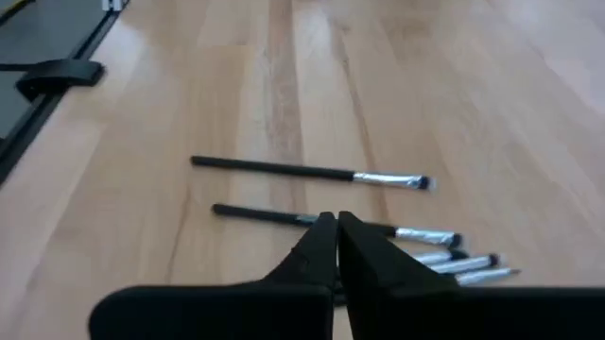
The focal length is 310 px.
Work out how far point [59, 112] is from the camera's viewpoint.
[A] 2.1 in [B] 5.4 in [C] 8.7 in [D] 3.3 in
C
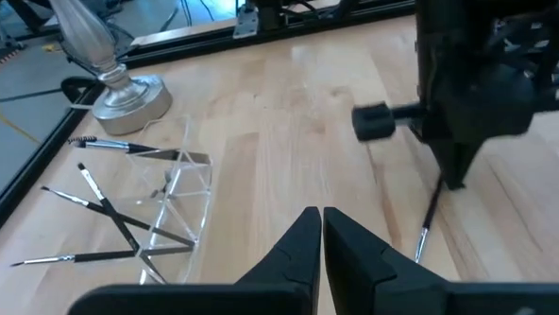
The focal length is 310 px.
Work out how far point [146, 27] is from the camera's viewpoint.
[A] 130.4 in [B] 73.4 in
A
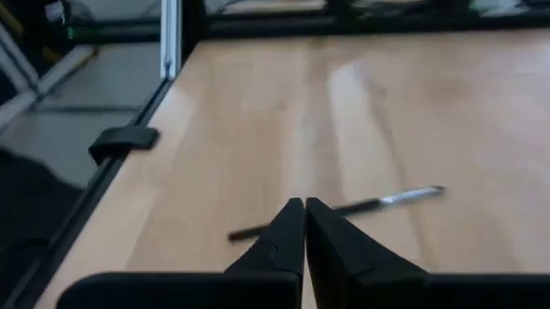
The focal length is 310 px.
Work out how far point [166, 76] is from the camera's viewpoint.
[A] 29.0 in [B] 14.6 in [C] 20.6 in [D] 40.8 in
B
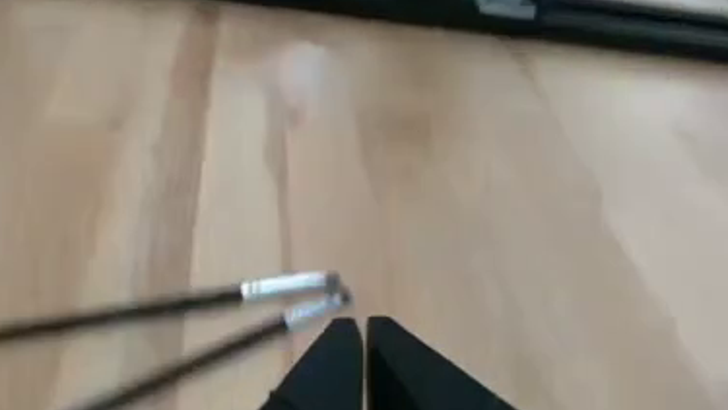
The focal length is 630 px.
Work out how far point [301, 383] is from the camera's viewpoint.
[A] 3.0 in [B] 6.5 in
A
